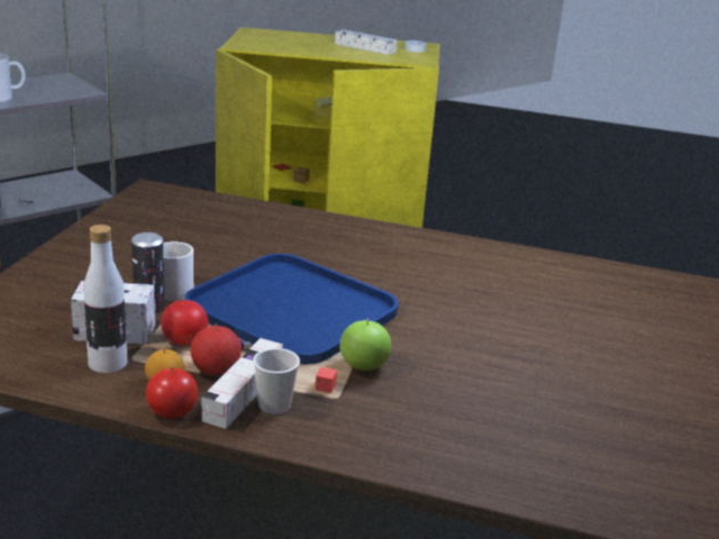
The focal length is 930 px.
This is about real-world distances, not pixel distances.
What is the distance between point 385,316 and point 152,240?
0.422 meters

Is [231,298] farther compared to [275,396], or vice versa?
[231,298]

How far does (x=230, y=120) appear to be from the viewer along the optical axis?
2581 mm

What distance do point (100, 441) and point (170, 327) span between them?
1.200 meters

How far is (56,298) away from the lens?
1.645m

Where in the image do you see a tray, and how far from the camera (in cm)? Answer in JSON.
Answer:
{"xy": [291, 304], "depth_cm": 167.5}

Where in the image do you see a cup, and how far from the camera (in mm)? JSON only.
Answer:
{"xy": [275, 383], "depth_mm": 1344}

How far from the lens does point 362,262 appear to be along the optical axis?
73.41 inches

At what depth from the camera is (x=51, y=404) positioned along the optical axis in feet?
4.463

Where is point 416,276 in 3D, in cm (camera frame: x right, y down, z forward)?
(11.0, 1.4, 182.2)

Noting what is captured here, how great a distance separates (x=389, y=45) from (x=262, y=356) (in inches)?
58.44

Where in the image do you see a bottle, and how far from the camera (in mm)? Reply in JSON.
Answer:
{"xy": [105, 305], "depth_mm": 1393}

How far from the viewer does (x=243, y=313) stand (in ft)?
5.357

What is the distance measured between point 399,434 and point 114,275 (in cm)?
48.4

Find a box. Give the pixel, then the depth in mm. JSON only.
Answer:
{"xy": [234, 389], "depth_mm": 1348}

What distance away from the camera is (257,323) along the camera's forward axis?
1.604m

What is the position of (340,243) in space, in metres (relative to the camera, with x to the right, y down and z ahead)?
(-0.039, -0.055, 1.940)

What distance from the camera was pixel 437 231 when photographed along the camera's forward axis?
2027 millimetres

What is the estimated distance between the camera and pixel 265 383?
4.421 feet

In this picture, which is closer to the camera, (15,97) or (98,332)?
(98,332)

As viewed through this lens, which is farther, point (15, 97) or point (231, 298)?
point (15, 97)
